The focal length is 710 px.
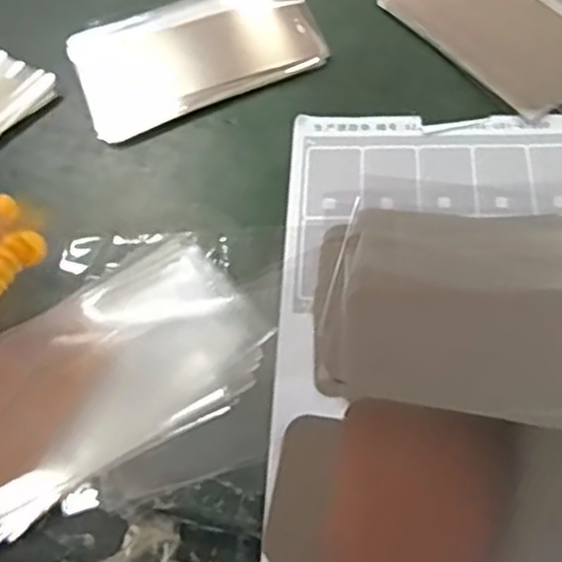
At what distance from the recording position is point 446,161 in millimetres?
467

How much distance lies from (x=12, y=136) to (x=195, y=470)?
0.276 metres

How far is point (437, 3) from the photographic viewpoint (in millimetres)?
535

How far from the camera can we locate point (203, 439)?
0.404 m

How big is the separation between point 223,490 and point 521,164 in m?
0.275

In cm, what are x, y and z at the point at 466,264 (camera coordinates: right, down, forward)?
(11.7, -1.1, 43.2)

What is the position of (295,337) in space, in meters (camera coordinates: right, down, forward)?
(0.011, 0.032, 0.420)

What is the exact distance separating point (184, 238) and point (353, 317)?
0.391 feet

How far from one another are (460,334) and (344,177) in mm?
133

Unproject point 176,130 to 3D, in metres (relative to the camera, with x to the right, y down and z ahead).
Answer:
(-0.071, -0.107, 0.506)

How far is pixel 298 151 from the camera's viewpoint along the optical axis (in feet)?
1.593

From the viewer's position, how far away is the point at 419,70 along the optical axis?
0.508 meters

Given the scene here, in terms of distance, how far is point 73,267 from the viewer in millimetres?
466

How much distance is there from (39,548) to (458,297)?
263mm

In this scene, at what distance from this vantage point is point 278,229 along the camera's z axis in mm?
461

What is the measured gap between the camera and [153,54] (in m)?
0.522

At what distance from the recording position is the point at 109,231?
0.479m
